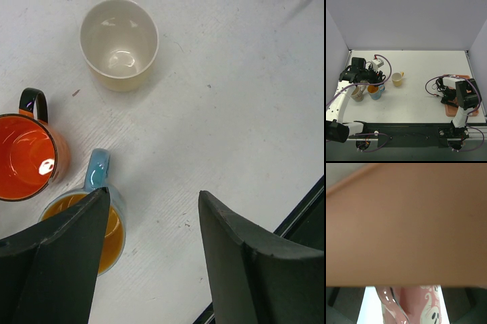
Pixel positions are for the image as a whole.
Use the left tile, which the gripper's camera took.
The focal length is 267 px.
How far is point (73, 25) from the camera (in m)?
0.35
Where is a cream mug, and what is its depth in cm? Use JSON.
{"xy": [119, 43], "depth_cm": 34.5}
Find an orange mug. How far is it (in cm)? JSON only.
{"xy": [11, 159], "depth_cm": 33.5}
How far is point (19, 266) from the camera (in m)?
0.06
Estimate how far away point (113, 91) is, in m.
0.36
